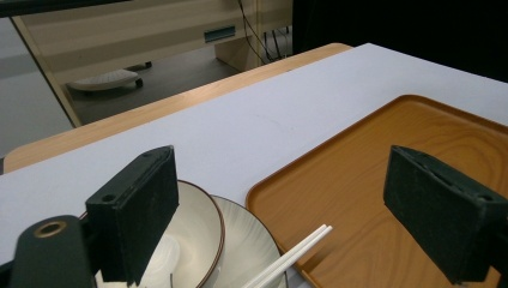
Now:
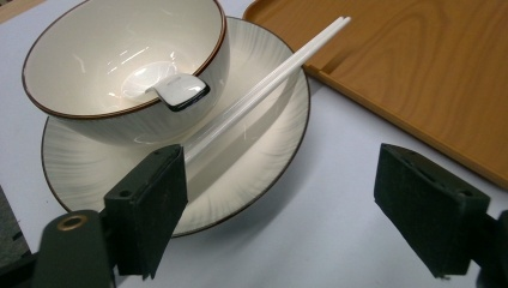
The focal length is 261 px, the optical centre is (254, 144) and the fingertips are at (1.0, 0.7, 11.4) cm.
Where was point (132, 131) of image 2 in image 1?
out of view
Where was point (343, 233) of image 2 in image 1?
out of view
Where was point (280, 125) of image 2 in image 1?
out of view
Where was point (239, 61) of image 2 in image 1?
[233, 244]
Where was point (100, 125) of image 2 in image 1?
out of view
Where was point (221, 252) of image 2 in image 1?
out of view
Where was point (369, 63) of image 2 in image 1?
[349, 264]
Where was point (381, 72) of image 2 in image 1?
[359, 277]
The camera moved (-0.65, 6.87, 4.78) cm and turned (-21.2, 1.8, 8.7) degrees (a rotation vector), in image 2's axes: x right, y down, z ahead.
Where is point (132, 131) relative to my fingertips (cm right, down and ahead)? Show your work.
Match in image 1: out of view, so can't triangulate
Estimated depth: about 13.0 cm
Right of the camera = (x - centre x) * depth / focal length = (132 - 254) * 13.0 / 261 = -6.1 cm
Down from the camera = (y - centre y) * depth / focal length = (131 - 144) * 13.0 / 261 = -0.6 cm
From the fingertips = (right, down, depth) - fingertips = (-6.1, -0.6, 13.0) - (1.0, 0.7, 11.4) = (-7.1, -1.3, 1.6) cm
Between the fingers? no
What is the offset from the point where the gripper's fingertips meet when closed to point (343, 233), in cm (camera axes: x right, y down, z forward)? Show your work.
Match in image 1: out of view, so can't triangulate
Estimated depth: about 15.2 cm
Right of the camera = (x - centre x) * depth / focal length = (343 - 254) * 15.2 / 261 = 5.2 cm
Down from the camera = (y - centre y) * depth / focal length = (233 - 144) * 15.2 / 261 = 5.2 cm
From the fingertips = (right, down, depth) - fingertips = (5.2, 5.2, 15.2) - (1.0, 0.7, 11.4) = (4.2, 4.5, 3.8) cm
Between the fingers? no
